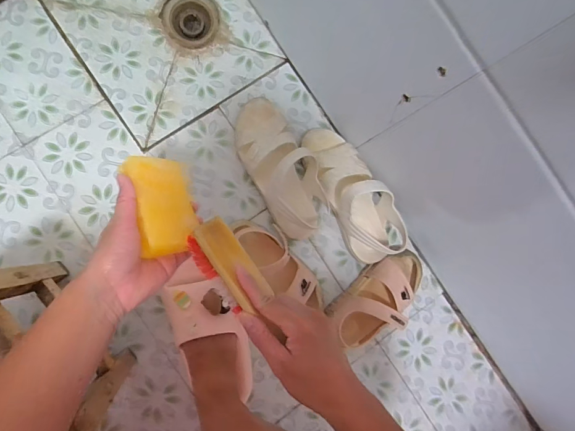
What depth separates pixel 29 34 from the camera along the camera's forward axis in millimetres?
521

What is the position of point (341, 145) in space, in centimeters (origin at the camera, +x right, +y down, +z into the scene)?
(8.9, -11.9, 60.1)

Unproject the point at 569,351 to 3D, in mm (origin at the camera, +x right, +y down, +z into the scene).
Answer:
(391, 191, 531)

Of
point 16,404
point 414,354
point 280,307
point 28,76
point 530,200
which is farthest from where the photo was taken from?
point 414,354

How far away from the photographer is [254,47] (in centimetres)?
62.0

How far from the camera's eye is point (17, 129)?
1.671 feet

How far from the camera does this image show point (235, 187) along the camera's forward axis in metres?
0.584

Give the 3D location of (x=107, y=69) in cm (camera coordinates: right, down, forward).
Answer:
(-30.1, -24.4, 54.7)

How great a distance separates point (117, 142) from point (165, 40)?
0.203m

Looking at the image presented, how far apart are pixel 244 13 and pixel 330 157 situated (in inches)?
12.16

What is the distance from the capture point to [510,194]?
0.478m

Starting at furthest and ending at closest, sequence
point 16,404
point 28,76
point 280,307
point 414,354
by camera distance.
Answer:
point 414,354, point 28,76, point 280,307, point 16,404

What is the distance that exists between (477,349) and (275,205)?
0.468 meters

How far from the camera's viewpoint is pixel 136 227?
1.034 feet

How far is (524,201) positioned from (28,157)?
0.707 metres

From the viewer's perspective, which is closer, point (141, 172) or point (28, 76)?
point (141, 172)

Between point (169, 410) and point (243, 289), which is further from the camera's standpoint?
point (169, 410)

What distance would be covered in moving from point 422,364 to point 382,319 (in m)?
0.151

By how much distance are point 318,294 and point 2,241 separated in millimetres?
506

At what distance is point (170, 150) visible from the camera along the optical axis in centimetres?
56.0

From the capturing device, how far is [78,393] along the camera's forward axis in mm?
246

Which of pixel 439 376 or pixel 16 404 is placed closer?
pixel 16 404

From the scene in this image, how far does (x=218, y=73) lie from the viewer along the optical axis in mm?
601
